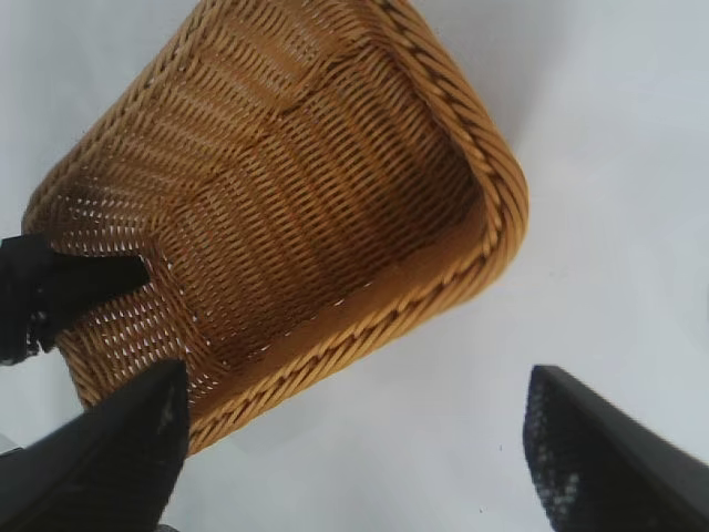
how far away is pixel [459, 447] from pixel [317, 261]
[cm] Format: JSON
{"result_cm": 13.6}
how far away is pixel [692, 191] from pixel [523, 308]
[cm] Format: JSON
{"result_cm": 9.5}
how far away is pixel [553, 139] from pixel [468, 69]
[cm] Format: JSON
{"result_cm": 6.1}
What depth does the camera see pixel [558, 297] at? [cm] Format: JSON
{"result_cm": 29.0}
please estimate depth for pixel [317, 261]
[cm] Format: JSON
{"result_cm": 35.1}
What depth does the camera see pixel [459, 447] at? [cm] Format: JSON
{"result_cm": 32.2}
